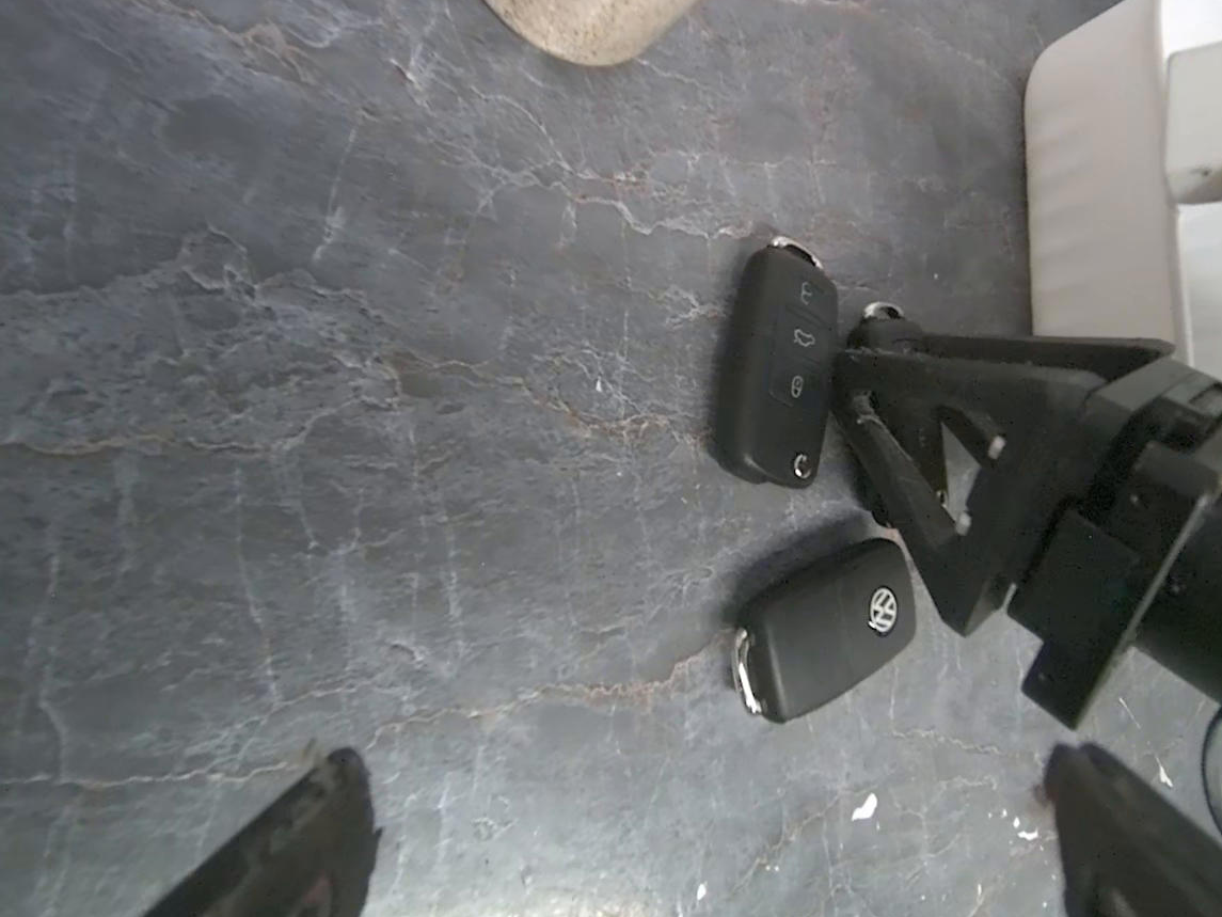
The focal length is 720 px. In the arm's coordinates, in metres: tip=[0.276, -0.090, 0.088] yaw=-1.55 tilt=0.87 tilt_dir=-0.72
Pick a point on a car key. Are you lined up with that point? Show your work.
Car key: at (827, 625)
Spot straight below the gripper: (479, 658)
Gap right in the image ≈ 0.091 m
Gap up in the image ≈ -0.002 m
Image right, in the arm's axes = (cos(yaw), sin(yaw)) = (cos(-1.55), sin(-1.55)) = (0.021, -1.000)
Image up, in the arm's axes = (-sin(yaw), cos(yaw)) = (1.000, 0.021)
Move = gap right × image right + gap up × image up = 0.091 × (0.021, -1.000) + (-0.002) × (1.000, 0.021) = (0.000, -0.091) m
Target = tip + move = (0.276, -0.090) + (0.000, -0.091) = (0.276, -0.181) m
Distance to move = √(0.000² + (-0.091)²) = 0.091 m
Lined up (within 0.02 m)? 0.091 ≥ 0.02, so no
